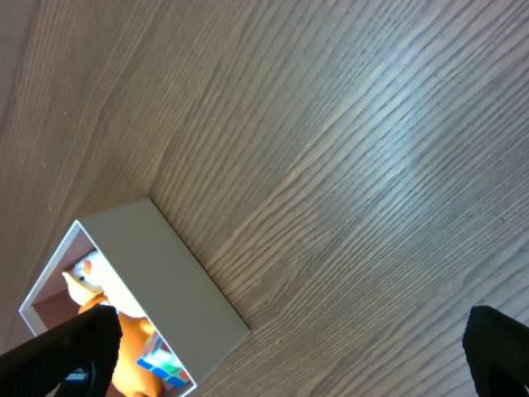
The gripper is lined up with the orange toy once it moves 17.4 cm left and 29.2 cm down.
The remaining forward travel before the fingers are even with the orange toy is 21.1 cm.
